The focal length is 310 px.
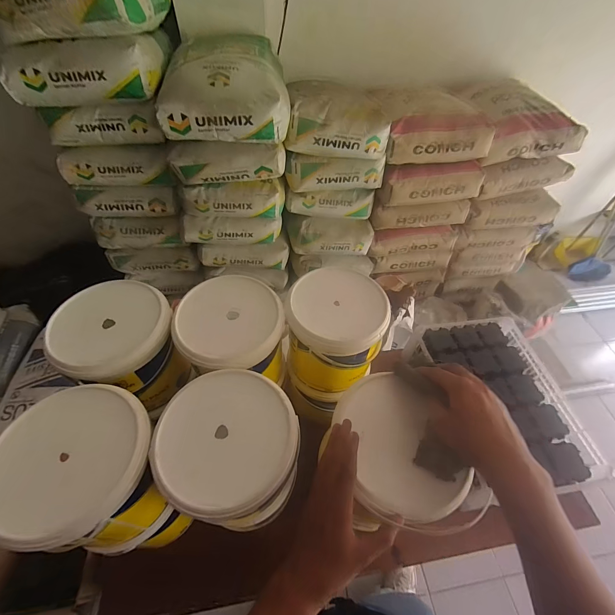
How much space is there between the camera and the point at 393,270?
4.726 ft

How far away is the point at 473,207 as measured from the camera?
131.8 centimetres

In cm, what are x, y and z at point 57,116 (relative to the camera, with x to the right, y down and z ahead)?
(-69.6, -53.2, 85.8)

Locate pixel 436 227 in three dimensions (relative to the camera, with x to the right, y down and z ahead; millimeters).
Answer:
(565, -352, 1353)

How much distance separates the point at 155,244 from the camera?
118.2 cm

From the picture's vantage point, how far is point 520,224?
1.329 metres

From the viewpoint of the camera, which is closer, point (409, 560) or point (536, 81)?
point (409, 560)

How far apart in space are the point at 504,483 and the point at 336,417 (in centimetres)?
19.8

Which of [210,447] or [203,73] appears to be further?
[203,73]

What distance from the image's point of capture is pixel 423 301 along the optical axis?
143.7 cm

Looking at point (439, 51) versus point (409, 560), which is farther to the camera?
point (439, 51)

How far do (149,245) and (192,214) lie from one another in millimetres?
251

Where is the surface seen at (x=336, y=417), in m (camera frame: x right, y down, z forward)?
(0.040, 0.152, 0.426)

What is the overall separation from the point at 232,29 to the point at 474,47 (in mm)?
1156

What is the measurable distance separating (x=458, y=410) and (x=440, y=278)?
1343 millimetres

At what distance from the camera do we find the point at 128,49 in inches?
30.61

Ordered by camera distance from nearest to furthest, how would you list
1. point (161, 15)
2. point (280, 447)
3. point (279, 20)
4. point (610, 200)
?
point (280, 447)
point (161, 15)
point (279, 20)
point (610, 200)

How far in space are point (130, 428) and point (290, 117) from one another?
92.5cm

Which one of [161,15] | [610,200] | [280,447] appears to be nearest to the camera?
[280,447]

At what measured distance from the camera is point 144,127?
91.4cm

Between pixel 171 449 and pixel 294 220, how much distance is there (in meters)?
0.972

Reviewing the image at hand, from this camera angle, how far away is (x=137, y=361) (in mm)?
482

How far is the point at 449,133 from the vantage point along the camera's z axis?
3.515 feet
